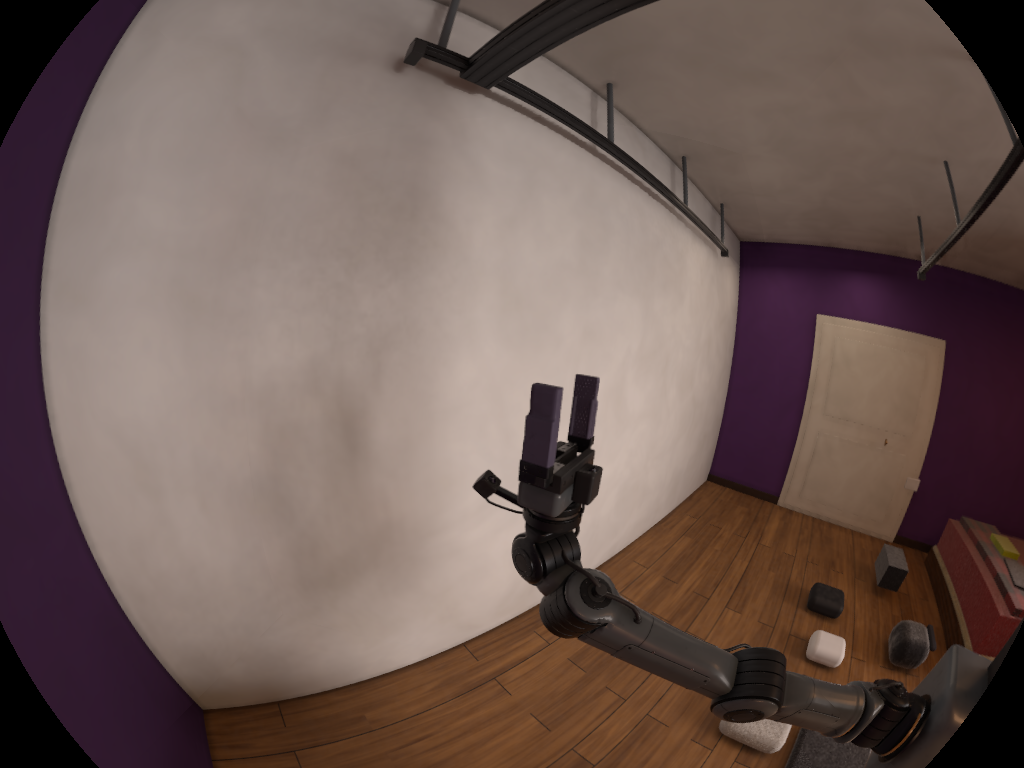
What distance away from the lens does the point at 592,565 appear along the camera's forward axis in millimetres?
2027

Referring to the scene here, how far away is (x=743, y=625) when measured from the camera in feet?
4.480

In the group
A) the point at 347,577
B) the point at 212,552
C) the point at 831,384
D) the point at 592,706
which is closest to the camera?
the point at 212,552

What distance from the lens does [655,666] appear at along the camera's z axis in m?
0.269

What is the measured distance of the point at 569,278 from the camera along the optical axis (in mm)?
1351

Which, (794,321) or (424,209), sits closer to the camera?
(424,209)

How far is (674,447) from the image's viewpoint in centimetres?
248.8

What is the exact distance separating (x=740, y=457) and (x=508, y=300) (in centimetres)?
351.5

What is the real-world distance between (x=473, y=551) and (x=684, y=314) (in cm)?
202.1

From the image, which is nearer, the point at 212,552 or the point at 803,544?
the point at 212,552

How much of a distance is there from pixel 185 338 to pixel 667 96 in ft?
7.037

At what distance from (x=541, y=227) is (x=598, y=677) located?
6.739ft

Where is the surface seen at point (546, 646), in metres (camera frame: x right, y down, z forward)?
(0.180, 1.372, 1.403)

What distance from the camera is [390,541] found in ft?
3.427

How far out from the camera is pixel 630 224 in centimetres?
157.2

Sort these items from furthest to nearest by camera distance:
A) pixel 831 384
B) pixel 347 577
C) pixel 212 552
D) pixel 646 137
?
pixel 831 384, pixel 646 137, pixel 347 577, pixel 212 552

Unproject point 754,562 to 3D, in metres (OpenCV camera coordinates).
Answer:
(1.924, 1.416, 1.953)

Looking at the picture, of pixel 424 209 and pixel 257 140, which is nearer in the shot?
pixel 257 140

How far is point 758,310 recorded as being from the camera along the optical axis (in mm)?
2982

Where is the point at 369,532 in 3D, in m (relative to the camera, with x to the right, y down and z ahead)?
(-0.473, 0.493, 0.988)

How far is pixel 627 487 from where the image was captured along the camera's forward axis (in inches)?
81.39

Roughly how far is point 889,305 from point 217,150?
4636 mm

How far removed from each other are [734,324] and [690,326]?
4.759 ft
